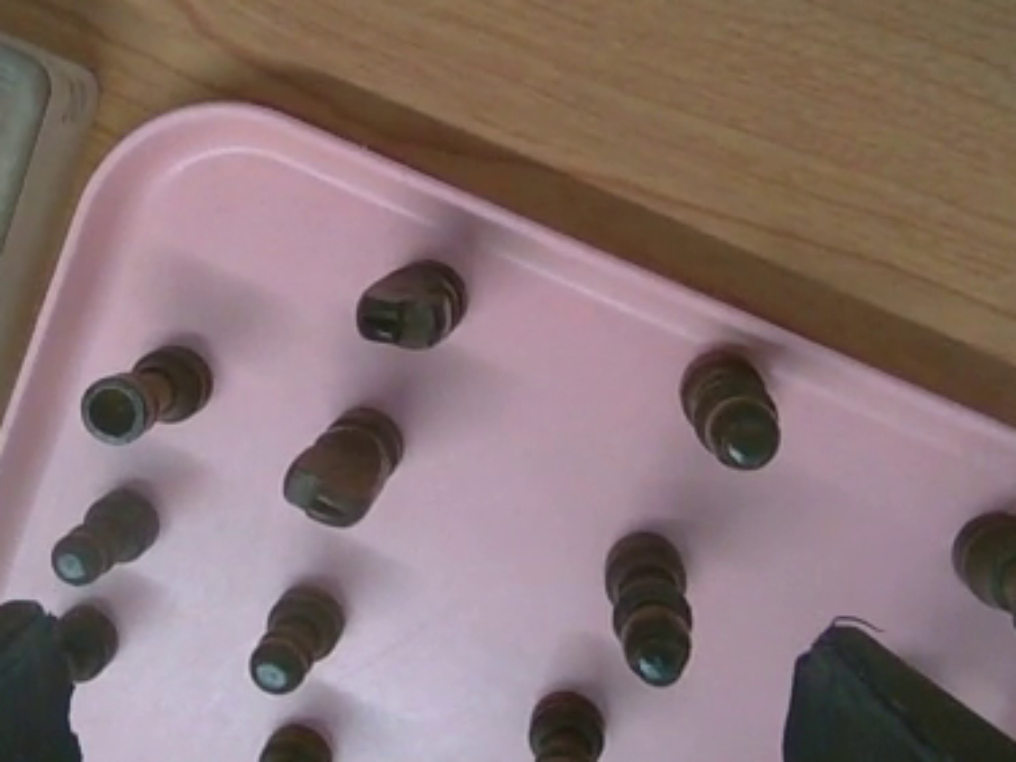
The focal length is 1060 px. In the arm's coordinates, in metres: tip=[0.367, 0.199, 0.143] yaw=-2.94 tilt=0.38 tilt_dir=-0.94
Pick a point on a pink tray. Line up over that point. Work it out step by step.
Pink tray: pixel (236, 228)
Where the gripper would land: (543, 401)
Gap right in the image ≈ -0.065 m
Gap up in the image ≈ 0.035 m
Image right, in the arm's axes = (cos(yaw), sin(yaw)) = (cos(-2.94), sin(-2.94)) = (-0.980, -0.200)
Image up, in the arm's axes = (-sin(yaw), cos(yaw)) = (0.200, -0.980)
Move = gap right · image right + gap up · image up = -0.065 · (-0.980, -0.200) + 0.035 · (0.200, -0.980) = (0.071, -0.021) m
Goal = tip + move = (0.367, 0.199) + (0.071, -0.021) = (0.438, 0.178) m
Distance to move = √(0.071² + (-0.021)²) = 0.074 m
Already lined up (within 0.02 m)? 0.074 ≥ 0.02, so no
